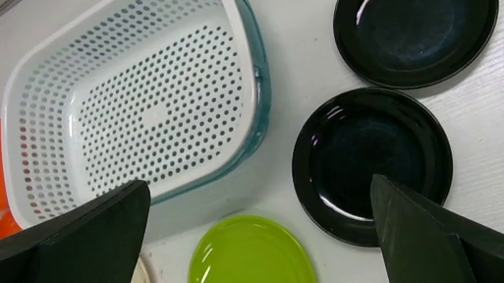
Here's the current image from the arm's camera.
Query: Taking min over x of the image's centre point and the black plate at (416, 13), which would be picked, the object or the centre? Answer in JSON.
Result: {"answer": "the centre"}
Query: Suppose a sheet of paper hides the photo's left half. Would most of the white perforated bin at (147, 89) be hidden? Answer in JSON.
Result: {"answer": "yes"}
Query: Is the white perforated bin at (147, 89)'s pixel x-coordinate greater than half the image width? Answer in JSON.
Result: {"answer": "no"}
